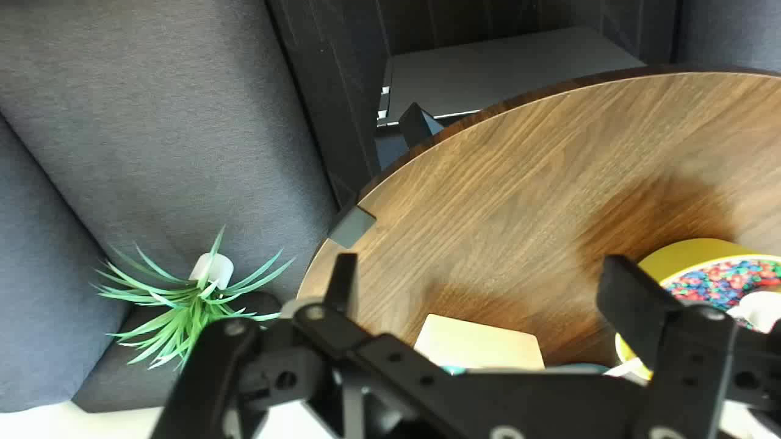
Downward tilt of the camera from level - 55°
